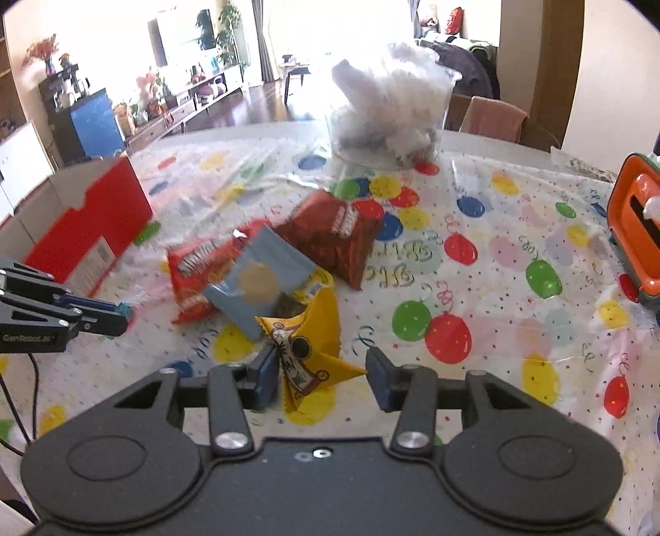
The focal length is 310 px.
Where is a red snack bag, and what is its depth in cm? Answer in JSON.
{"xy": [324, 227], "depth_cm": 27.5}
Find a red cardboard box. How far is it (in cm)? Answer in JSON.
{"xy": [81, 218], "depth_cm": 27.6}
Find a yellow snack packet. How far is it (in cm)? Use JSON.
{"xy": [308, 343], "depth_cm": 13.2}
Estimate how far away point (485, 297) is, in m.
0.262
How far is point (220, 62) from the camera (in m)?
3.401
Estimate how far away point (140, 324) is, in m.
0.273
